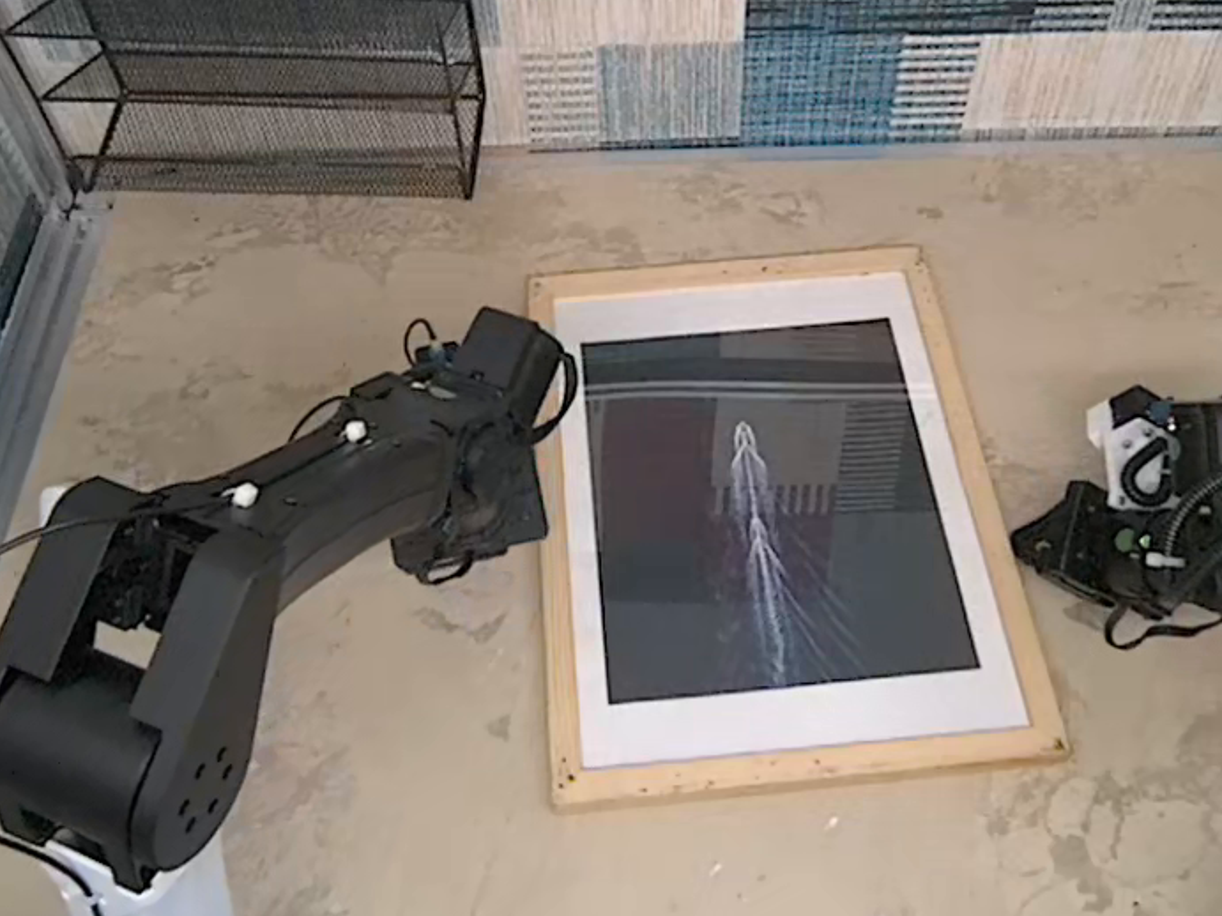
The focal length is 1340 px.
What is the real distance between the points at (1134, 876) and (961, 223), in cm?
55.7
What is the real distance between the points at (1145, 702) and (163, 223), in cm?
89.7
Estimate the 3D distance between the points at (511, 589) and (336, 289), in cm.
32.6
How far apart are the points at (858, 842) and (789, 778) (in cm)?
5.7
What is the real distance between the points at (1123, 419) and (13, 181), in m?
0.959
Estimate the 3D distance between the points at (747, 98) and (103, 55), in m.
0.563
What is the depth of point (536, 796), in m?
0.858
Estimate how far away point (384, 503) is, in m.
0.642
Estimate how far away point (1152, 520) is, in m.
0.851
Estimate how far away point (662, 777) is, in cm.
85.8
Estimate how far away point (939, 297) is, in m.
1.116
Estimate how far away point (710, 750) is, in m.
0.911
